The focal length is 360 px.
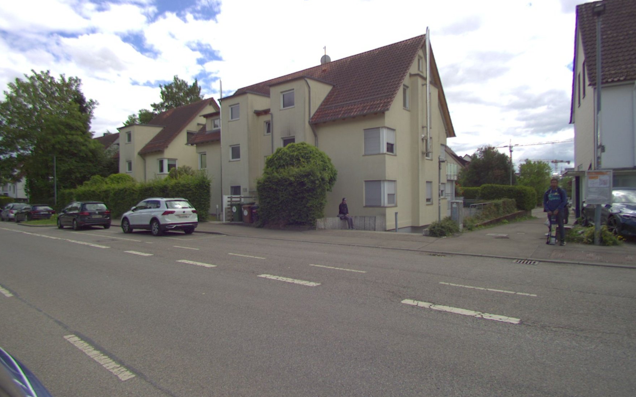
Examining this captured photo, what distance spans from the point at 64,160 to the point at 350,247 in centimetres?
3912

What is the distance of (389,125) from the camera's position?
1948 centimetres

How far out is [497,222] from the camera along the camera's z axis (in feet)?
63.9

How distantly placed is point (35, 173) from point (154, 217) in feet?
108

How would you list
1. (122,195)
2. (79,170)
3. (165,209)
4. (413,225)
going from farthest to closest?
1. (79,170)
2. (122,195)
3. (413,225)
4. (165,209)

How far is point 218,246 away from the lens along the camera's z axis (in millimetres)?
11763

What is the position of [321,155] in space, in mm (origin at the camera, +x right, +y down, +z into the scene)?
(154, -2075, 17872)

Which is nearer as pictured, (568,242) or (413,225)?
(568,242)

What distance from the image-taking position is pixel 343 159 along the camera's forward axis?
20660 mm

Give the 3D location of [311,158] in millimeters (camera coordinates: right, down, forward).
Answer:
(-311, -1860, 17299)

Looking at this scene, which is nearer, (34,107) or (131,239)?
(131,239)

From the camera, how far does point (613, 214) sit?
34.5 feet

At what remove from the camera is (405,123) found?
21191 mm

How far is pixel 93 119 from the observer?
3937 cm

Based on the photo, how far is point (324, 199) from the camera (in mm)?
16398

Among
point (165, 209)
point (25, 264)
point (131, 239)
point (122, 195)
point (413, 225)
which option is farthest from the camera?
point (122, 195)

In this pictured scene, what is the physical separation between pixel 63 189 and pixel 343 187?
100 feet

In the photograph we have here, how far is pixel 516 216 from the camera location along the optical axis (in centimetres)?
2473

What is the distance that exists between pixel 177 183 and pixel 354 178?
1087cm

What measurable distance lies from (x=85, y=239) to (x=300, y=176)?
30.1ft

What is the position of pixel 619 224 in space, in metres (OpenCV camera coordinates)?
(8.29, 0.70, 10.15)

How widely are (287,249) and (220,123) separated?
1742cm

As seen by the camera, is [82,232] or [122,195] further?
[122,195]
